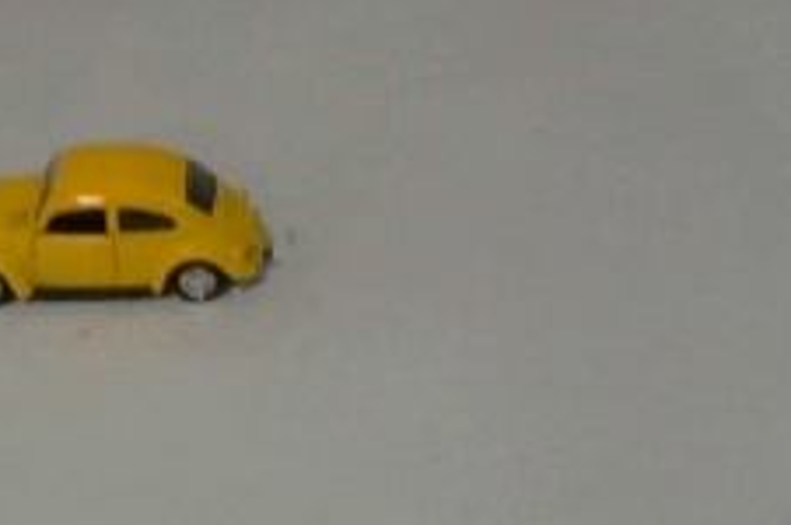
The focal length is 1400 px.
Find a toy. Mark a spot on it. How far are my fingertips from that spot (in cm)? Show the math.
Where the fingertips would meet: pixel (383, 379), depth ≈ 10.0 cm
Toy: pixel (120, 215), depth ≈ 45.8 cm
Forward = object depth - fingertip depth = 45.8 - 10.0 = 35.8 cm
Right of the fingertips ≈ -5.8 cm
Down from the fingertips ≈ 2.6 cm
Total distance = √(forward² + right² + down²) = √(35.8² + (-5.8)² + 2.6²) = 36.4 cm
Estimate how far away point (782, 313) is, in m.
0.489
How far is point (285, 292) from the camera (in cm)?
50.3
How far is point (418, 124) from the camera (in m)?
0.591
